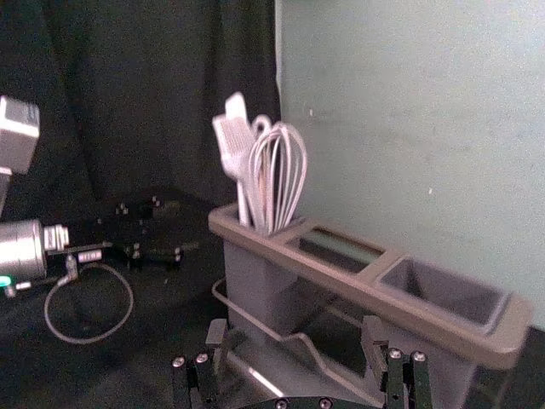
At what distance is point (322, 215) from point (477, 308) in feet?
2.406

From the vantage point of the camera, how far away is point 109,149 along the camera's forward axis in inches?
30.01

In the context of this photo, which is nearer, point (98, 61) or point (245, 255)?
point (245, 255)

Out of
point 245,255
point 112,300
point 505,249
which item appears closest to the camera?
point 245,255

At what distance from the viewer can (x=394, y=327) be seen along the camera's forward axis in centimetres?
20.5

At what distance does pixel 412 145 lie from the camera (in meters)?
0.725

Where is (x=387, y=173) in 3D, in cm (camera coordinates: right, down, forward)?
(27.1, -7.4, 78.2)

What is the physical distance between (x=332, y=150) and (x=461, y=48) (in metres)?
0.347

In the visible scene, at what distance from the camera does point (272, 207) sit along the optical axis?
316mm

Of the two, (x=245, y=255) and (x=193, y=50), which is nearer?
(x=245, y=255)

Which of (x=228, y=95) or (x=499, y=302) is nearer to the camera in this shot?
(x=499, y=302)

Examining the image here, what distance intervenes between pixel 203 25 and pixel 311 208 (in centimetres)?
53.9

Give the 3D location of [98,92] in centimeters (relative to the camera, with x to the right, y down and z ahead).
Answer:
(-36.9, -24.0, 70.8)

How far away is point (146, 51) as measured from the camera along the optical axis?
72.9 centimetres

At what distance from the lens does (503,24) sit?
568 mm

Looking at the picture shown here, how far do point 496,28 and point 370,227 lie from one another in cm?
47.7

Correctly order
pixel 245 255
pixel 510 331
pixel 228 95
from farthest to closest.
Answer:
pixel 228 95 → pixel 245 255 → pixel 510 331

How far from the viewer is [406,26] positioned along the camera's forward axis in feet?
2.177

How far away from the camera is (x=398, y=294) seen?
0.197m

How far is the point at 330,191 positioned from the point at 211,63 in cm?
44.0

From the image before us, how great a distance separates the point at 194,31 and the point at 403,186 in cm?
59.6

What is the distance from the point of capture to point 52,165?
67.3 centimetres

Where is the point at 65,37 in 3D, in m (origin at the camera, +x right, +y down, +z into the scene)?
(-0.394, -0.321, 0.636)
